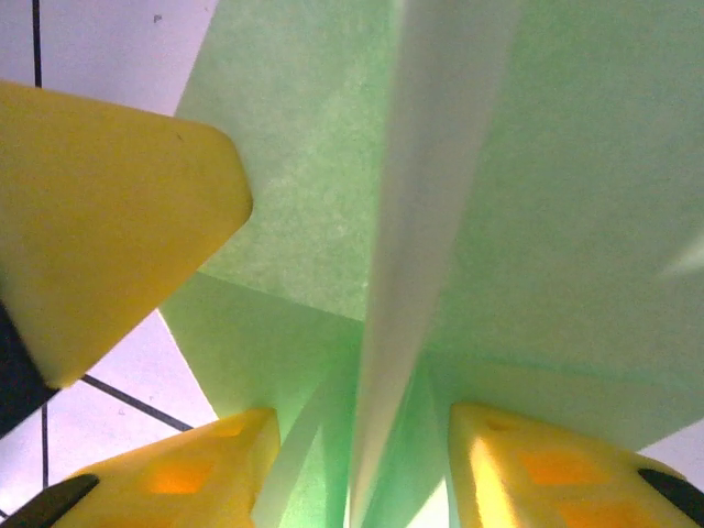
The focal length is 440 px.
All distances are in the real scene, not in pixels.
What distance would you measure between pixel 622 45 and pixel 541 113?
0.058 feet

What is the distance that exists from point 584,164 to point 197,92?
4.06 inches

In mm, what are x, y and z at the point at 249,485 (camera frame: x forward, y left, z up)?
(72, 17, -36)

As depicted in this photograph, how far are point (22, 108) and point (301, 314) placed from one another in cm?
8.5

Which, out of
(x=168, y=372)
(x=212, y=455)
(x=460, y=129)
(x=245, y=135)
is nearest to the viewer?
(x=212, y=455)

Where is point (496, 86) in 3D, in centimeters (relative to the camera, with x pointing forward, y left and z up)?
(9.2, -3.1, 3.9)

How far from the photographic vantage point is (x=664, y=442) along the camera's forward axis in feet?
0.299

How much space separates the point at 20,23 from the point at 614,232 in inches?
7.91

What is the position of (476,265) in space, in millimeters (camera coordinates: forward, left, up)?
(100, -29, 1)

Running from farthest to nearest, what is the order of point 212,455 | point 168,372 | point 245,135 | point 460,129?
1. point 168,372
2. point 245,135
3. point 460,129
4. point 212,455

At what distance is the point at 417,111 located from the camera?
0.100m

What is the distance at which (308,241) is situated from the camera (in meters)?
0.117

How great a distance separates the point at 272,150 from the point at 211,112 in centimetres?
2.4

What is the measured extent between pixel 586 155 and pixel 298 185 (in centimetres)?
6.8

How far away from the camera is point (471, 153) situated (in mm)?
96

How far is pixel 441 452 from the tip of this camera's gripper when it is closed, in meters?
0.025

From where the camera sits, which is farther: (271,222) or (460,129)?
(271,222)

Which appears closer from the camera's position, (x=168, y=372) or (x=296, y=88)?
(x=296, y=88)

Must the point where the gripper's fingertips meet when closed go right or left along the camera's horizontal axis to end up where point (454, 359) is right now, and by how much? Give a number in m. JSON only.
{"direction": "right", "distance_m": 0.023}

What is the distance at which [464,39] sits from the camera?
0.093m

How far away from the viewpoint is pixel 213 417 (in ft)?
0.479

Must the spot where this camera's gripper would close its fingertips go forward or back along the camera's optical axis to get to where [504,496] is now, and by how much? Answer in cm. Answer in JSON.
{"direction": "back", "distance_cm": 3.4}

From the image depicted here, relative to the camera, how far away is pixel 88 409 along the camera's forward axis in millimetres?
176

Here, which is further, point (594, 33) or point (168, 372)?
point (168, 372)

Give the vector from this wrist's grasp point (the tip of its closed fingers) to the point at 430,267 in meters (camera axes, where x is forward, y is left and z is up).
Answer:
(0.011, -0.017, 0.035)

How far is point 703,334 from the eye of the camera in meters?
0.085

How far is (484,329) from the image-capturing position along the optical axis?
10.1cm
